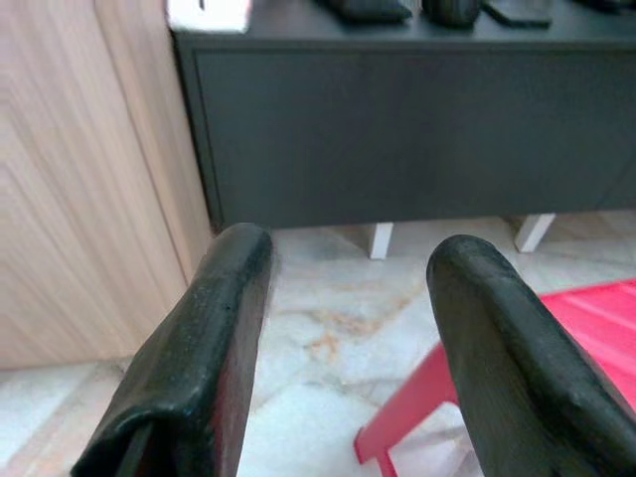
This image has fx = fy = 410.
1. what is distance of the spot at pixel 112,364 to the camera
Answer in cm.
76.6 centimeters, roughly.
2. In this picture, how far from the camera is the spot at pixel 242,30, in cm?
About 49.5 centimeters from the camera.
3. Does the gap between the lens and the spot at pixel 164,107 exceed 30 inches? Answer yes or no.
No.
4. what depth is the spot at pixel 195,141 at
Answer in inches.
It's about 23.2 inches away.
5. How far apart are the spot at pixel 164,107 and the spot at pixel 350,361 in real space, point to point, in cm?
Around 57.7 centimeters.
